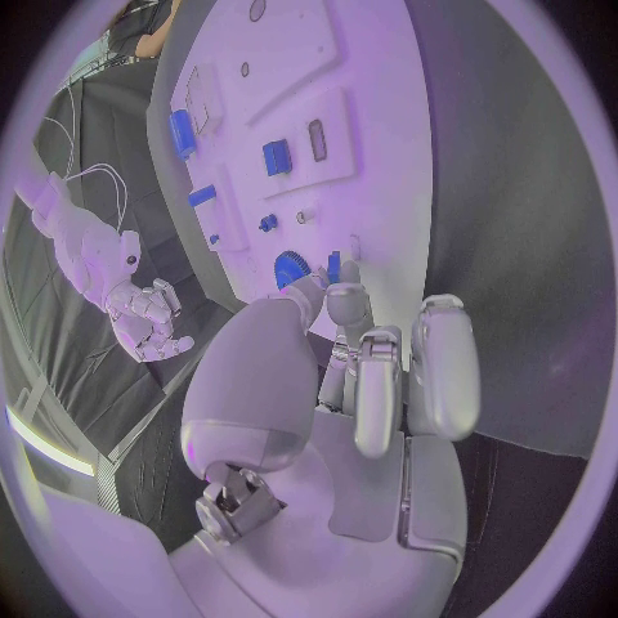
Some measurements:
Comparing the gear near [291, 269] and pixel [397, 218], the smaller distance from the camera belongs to pixel [397, 218].
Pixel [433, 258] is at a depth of 11.2 cm.
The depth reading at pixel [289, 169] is 13.1 cm.
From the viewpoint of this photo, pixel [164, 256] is 83.8 cm away.
